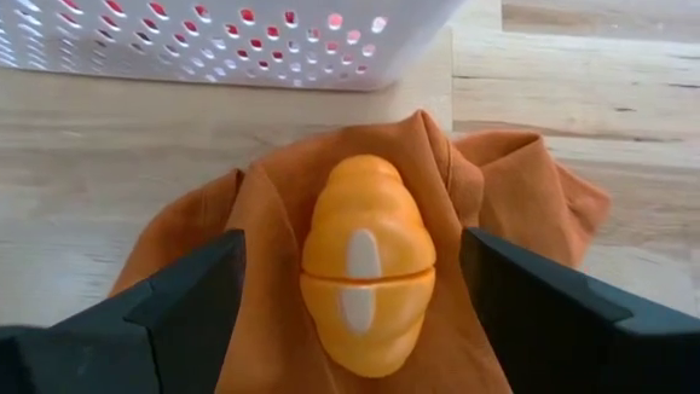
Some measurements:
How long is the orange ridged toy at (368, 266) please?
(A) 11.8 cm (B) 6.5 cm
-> B
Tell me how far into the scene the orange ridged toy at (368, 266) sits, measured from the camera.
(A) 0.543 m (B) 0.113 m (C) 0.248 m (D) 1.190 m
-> B
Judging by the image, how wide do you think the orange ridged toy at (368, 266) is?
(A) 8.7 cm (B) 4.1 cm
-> B
